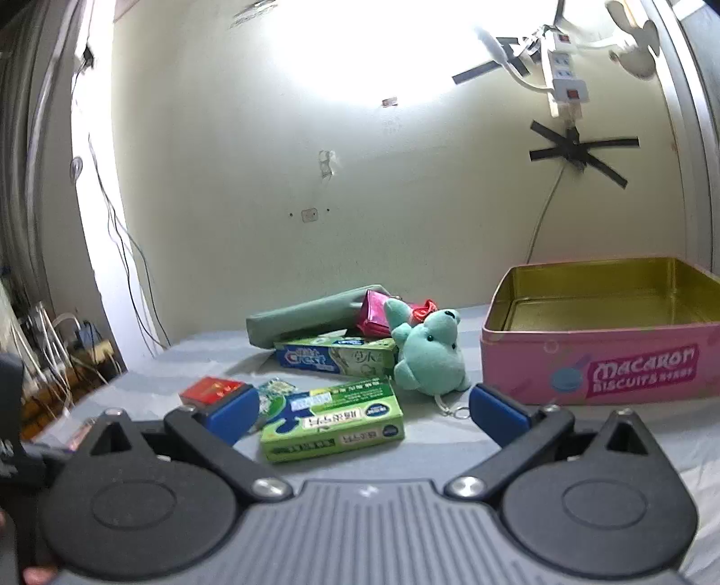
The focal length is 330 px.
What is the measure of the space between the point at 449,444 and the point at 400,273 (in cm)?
39.3

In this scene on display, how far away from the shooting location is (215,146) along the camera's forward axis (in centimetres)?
62.0

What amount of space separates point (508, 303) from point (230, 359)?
475mm

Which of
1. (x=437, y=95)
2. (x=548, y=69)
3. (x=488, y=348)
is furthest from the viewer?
(x=437, y=95)

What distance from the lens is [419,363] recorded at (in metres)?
0.32

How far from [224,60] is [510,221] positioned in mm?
696

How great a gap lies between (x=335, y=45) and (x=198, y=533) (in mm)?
704

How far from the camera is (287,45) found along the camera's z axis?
0.51m

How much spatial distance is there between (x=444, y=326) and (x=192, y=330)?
70.9 centimetres

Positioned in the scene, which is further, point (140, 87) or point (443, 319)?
point (140, 87)

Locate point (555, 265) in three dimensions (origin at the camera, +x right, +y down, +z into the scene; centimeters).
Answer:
(30.9, -6.9, 48.8)

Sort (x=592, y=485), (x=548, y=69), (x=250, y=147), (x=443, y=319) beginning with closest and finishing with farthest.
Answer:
1. (x=592, y=485)
2. (x=443, y=319)
3. (x=548, y=69)
4. (x=250, y=147)

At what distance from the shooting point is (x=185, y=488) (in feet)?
0.16

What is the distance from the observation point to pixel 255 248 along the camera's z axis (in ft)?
2.20

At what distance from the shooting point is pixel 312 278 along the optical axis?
65.7 centimetres

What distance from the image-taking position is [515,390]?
27.5cm

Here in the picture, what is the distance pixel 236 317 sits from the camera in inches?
29.13

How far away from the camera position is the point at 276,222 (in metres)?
0.64

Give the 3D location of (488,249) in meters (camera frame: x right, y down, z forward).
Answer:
(0.210, -0.101, 0.549)

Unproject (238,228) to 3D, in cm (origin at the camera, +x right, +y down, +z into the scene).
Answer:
(-27.5, -16.8, 66.7)

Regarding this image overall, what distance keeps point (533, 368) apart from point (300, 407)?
220mm

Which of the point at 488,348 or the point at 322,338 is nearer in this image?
the point at 488,348

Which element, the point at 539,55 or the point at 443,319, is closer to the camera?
the point at 443,319
